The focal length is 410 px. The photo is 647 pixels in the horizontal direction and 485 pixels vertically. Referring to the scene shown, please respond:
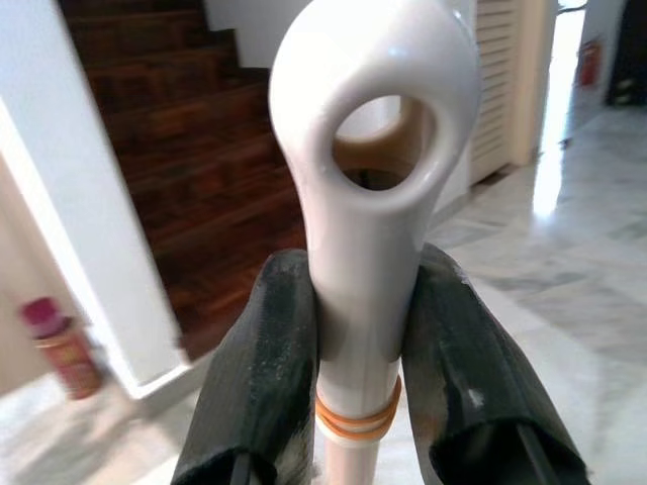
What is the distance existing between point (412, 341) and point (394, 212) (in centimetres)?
2.7

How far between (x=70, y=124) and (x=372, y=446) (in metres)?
0.949

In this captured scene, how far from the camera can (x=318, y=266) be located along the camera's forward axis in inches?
2.91

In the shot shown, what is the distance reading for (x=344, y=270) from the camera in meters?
0.071

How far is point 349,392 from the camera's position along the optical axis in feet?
0.316

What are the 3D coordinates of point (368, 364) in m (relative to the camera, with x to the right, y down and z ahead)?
(0.009, 0.027, 0.089)

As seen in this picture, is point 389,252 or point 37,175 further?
point 37,175

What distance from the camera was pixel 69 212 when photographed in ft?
2.860

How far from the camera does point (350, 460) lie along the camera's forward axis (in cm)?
11.7

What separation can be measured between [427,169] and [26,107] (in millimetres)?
988

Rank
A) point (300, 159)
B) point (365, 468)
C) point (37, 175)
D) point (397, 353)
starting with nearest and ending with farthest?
point (300, 159) → point (397, 353) → point (365, 468) → point (37, 175)

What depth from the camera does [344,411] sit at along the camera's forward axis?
0.102 m

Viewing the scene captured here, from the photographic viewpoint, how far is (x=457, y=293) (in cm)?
7.4

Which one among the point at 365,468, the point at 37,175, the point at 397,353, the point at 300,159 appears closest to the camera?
the point at 300,159

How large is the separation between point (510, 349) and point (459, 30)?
0.173 feet

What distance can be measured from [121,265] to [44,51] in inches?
18.11

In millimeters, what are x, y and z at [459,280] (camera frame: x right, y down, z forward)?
(26, 8, 79)

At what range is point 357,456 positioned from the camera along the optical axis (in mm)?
117

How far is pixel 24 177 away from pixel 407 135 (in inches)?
41.39

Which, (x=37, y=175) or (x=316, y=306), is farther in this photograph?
(x=37, y=175)

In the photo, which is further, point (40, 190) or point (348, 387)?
point (40, 190)

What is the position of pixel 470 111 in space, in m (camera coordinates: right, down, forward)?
(0.023, -0.020, 0.065)

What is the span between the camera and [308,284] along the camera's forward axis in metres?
0.077
